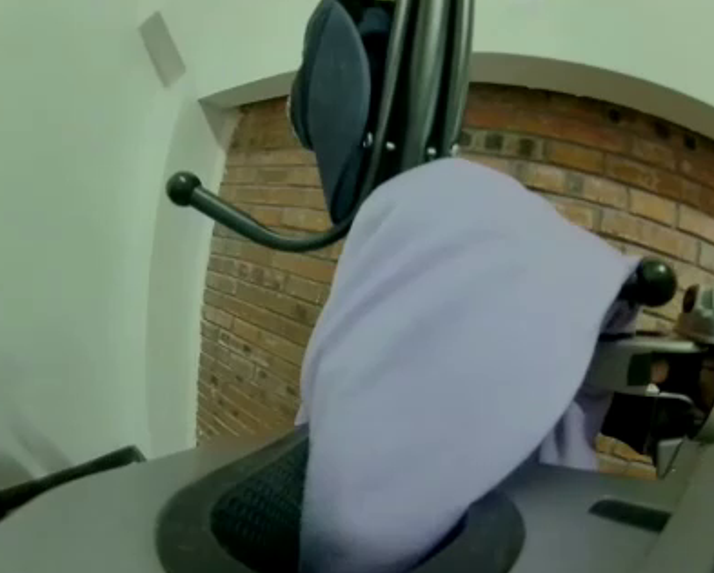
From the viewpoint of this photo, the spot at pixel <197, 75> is 63.6 cm away.
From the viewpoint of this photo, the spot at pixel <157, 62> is 58.4 cm away.
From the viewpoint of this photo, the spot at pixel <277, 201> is 71.7 cm away.
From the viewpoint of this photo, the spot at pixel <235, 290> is 78.1 cm away.
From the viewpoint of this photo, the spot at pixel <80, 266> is 55.9 cm away.
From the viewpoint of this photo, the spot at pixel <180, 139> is 66.4 cm away.
